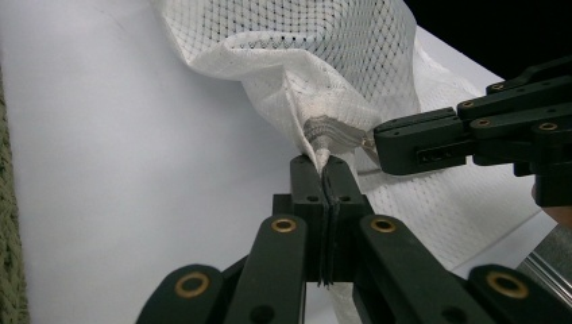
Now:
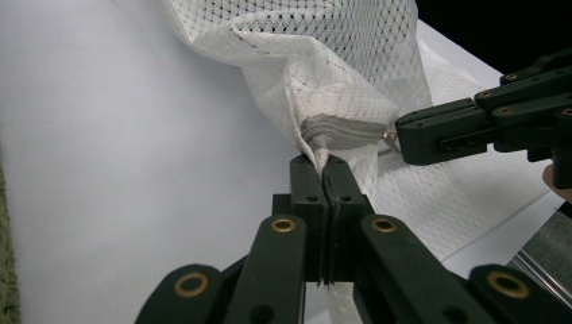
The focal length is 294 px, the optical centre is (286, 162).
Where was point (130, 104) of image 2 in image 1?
[131, 123]
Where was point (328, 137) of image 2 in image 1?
moved
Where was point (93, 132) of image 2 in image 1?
[95, 152]
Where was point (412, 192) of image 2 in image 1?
[408, 209]
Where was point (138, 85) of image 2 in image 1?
[139, 103]
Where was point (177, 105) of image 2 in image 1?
[177, 123]
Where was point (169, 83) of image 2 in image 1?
[170, 100]
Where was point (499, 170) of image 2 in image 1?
[498, 185]
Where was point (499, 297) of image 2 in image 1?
on the gripper
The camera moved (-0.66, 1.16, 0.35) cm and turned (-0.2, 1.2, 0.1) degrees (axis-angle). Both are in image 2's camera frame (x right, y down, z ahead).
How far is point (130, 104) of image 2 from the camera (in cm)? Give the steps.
Same point in image 1: (131, 123)
Lens distortion: small
Corrected for the turn = (131, 123) rotated by (0.2, -1.2, -0.1) degrees = (123, 122)
Disparity in y = 122 - 104 = 18 px
Pixels from centre = 122 - 162 = -40 px
Depth = (focal length * move down - pixels from centre * move ahead) / disparity = (294 * 1.16 - (-40) * 0.35) / 18 = (341.04 - (-14)) / 18 = 355.04 / 18 = 19.7 cm
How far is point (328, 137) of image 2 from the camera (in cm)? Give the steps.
Same point in image 1: it moved, so can't triangulate
Depth by eye: about 13.0 cm
